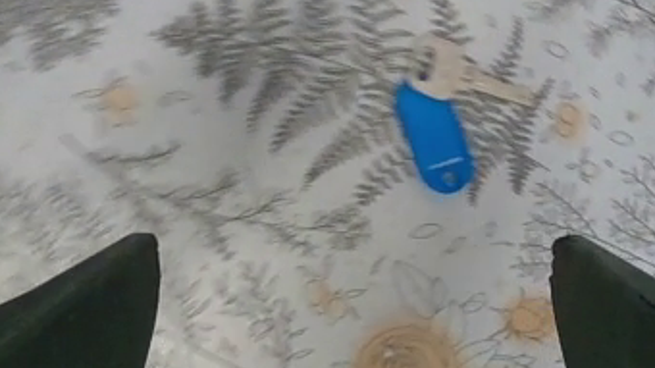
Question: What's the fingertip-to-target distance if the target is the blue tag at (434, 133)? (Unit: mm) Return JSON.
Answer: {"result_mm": 152}

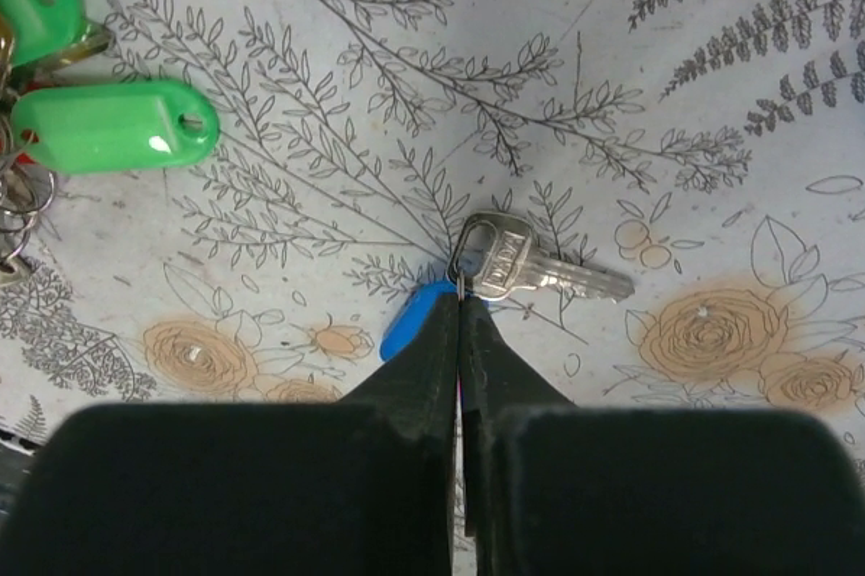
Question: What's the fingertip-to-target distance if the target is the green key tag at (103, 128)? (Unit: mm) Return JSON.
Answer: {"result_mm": 99}

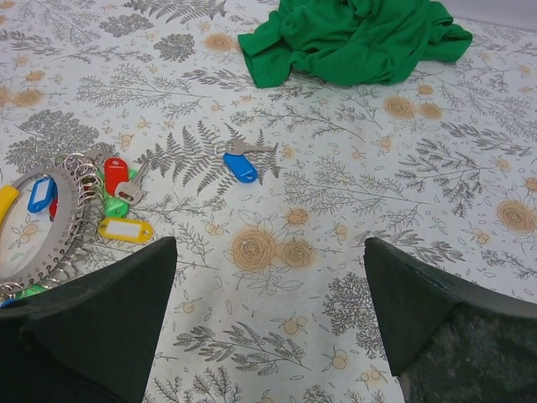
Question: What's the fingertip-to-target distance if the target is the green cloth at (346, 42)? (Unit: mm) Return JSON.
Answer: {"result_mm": 362}

